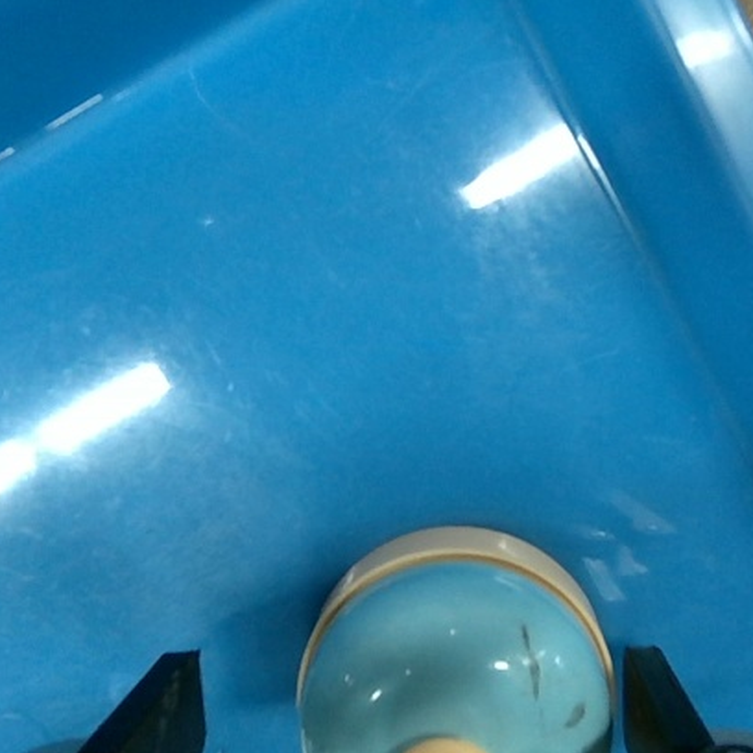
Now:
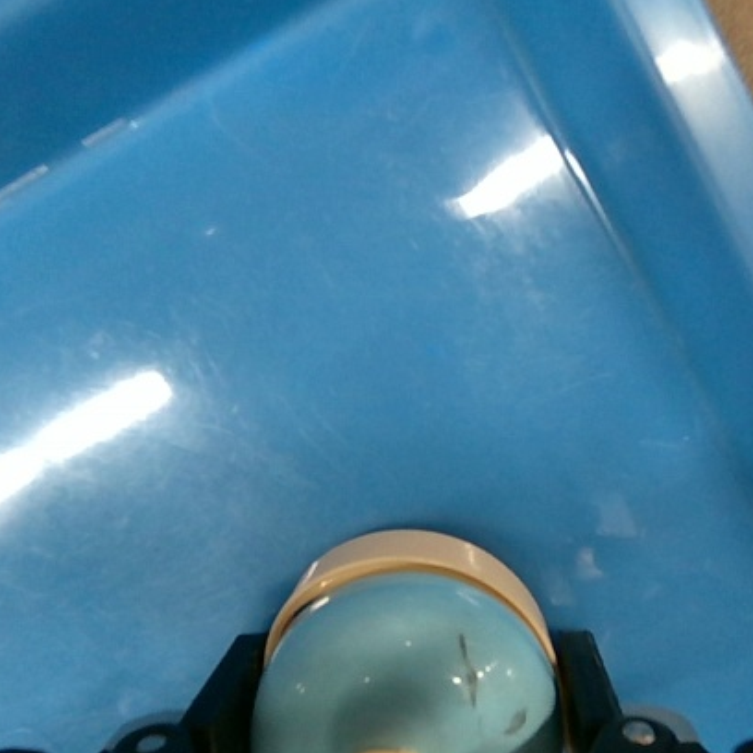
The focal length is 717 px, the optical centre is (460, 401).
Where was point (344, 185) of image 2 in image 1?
[343, 156]
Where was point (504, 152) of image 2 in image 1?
[508, 123]
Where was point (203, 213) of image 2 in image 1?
[198, 184]
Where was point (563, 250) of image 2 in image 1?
[569, 224]
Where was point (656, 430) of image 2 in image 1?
[662, 411]
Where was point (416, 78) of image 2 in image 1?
[418, 46]
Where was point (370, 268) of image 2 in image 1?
[369, 242]
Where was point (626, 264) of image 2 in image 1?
[633, 240]
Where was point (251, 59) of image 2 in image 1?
[248, 25]
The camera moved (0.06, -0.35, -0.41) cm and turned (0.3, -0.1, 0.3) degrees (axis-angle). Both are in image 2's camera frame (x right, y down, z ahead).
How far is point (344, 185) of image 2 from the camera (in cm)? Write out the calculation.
Match in image 1: (343, 156)
Lens distortion: small
Corrected for the turn = (343, 156) rotated by (-0.3, 0.1, -0.3) degrees = (343, 161)
Disparity in y = 161 − 185 = -24 px
Pixels from centre = 161 − 401 = -240 px
Depth = (focal length × move down − pixels from centre × move ahead) ÷ disparity = (717 × (-0.35) − (-240) × (-0.41)) ÷ (-24) = (-250.95 − 98.4) ÷ (-24) = -349.35 ÷ (-24) = 14.6 cm
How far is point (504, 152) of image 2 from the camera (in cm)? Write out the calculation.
Match in image 1: (508, 123)
Lens distortion: small
Corrected for the turn = (508, 123) rotated by (-0.3, 0.1, -0.3) degrees = (508, 127)
Disparity in y = 127 − 152 = -25 px
Pixels from centre = 127 − 401 = -274 px
Depth = (focal length × move down − pixels from centre × move ahead) ÷ disparity = (717 × (-0.35) − (-274) × (-0.41)) ÷ (-25) = (-250.95 − 112.34) ÷ (-25) = -363.29 ÷ (-25) = 14.5 cm
